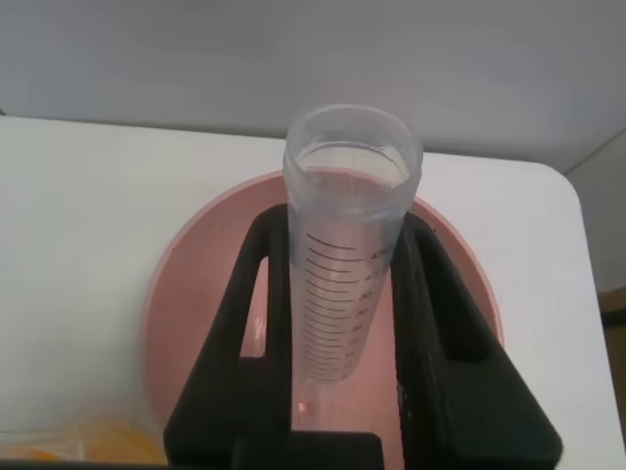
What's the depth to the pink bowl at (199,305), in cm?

The pink bowl at (199,305) sits about 20.2 centimeters away.

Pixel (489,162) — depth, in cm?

That's 29.7 centimeters.

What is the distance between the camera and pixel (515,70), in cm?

Roughly 22.7 centimeters.

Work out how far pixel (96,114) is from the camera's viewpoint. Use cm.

Approximately 26.9 centimeters.

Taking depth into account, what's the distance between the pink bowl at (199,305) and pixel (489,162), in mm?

My estimate is 214 millimeters.

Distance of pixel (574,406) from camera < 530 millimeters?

Yes.

